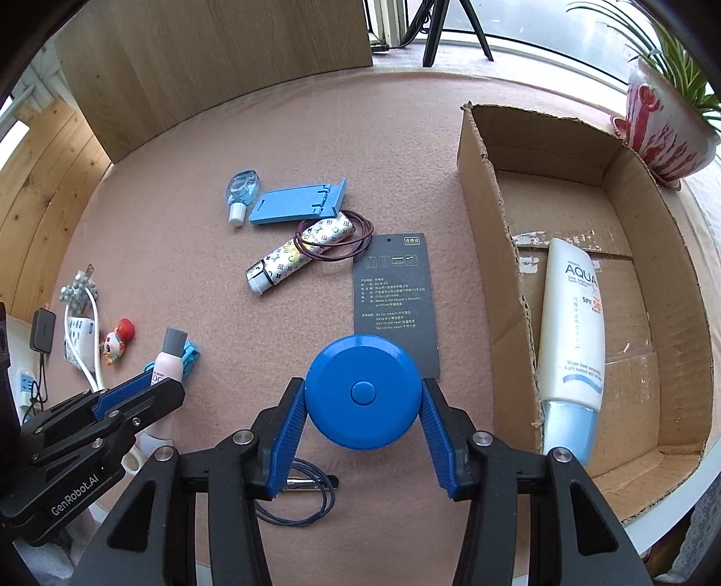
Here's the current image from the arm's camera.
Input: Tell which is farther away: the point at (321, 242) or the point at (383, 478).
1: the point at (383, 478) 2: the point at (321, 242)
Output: 2
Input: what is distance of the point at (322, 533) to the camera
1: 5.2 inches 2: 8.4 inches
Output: 1
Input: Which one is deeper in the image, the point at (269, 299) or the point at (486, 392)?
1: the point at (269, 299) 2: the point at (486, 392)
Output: 1
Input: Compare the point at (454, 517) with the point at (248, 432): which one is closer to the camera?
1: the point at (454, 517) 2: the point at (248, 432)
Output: 2
